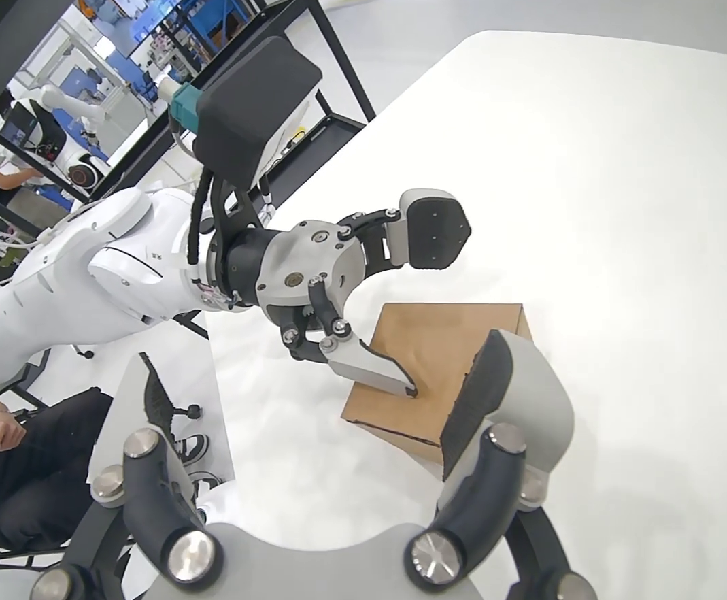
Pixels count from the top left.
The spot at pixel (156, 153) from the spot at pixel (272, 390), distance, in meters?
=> I get 0.629 m.
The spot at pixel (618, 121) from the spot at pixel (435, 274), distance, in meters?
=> I get 0.220 m.
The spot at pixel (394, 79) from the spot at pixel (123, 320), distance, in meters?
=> I get 2.014 m.
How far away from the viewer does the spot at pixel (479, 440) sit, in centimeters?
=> Close to 7.8 cm.
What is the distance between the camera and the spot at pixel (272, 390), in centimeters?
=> It's about 33.5 cm away.
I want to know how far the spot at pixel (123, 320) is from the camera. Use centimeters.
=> I'd estimate 27.9 cm.
